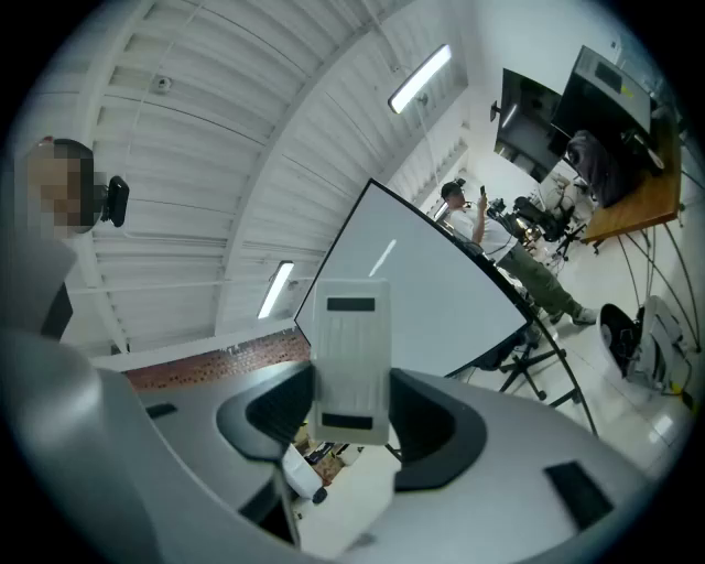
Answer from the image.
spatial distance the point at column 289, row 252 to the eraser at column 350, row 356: 2.7 meters.
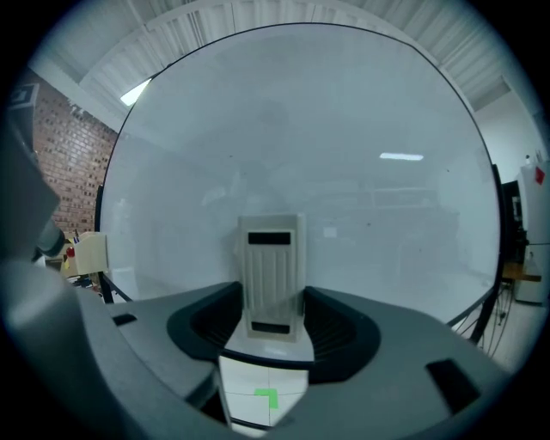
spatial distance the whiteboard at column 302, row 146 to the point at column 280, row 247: 0.1 meters.
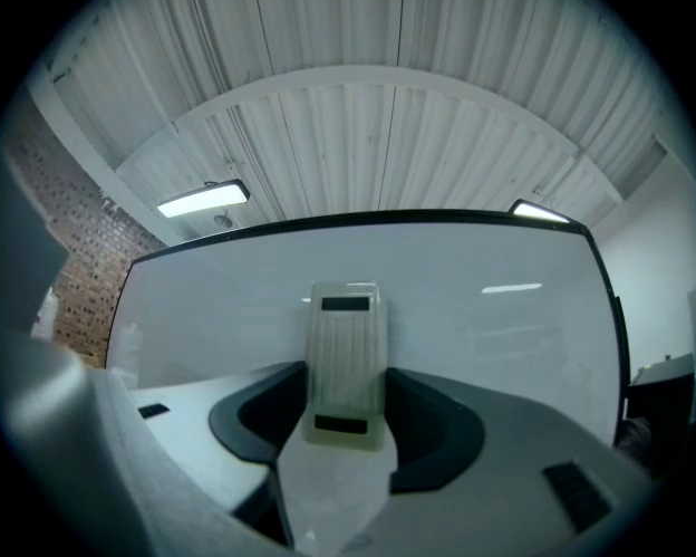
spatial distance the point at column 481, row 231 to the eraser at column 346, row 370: 0.2 meters.
